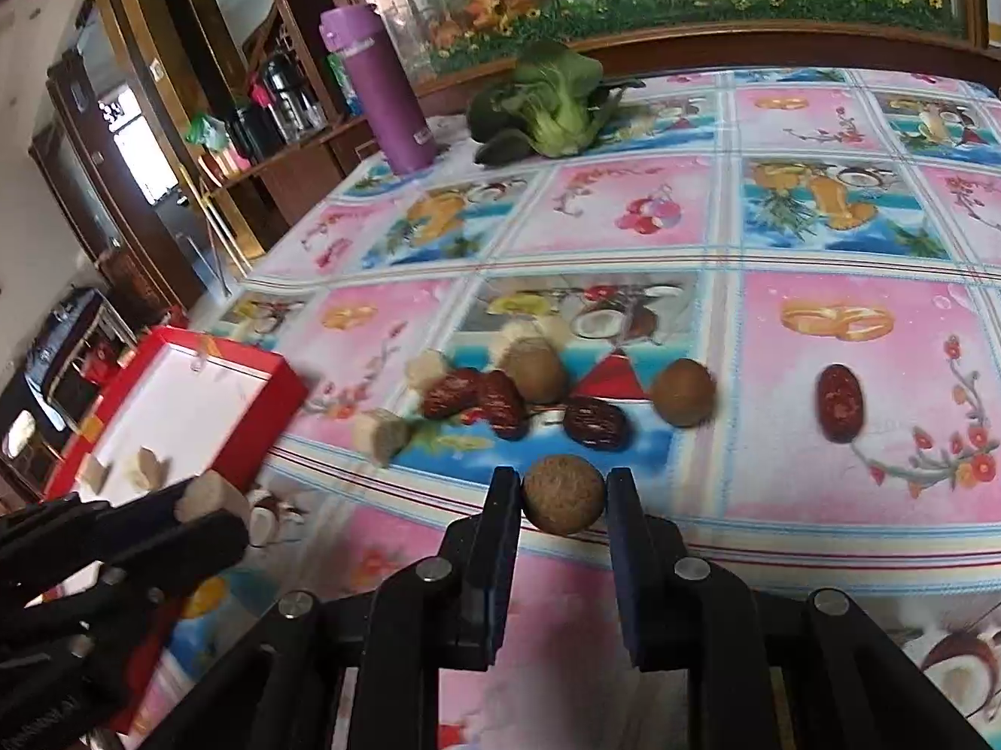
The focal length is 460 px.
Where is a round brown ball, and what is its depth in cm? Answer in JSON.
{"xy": [565, 488], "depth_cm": 11.3}
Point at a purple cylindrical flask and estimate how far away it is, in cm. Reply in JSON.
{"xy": [356, 33], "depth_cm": 35.8}
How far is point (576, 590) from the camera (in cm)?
13.3
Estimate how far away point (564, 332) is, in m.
0.217
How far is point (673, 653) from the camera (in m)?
0.066
